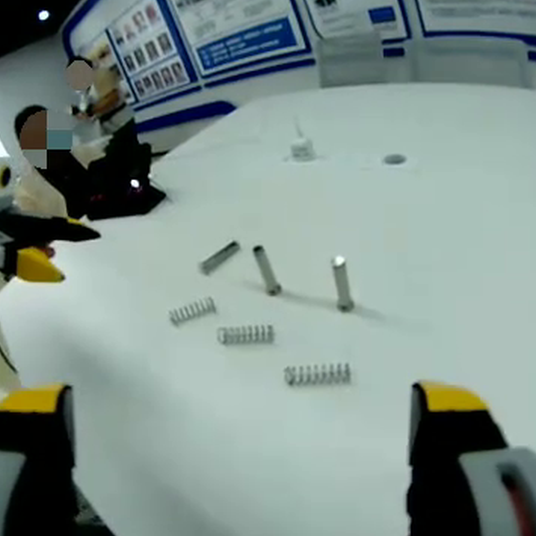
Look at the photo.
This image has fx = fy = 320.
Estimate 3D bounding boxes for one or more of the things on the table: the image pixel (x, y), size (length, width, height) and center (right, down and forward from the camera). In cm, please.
metal pin: [345, 302], [1.4, 0.6, 5.6], [6.5, 1.8, 27.0] cm

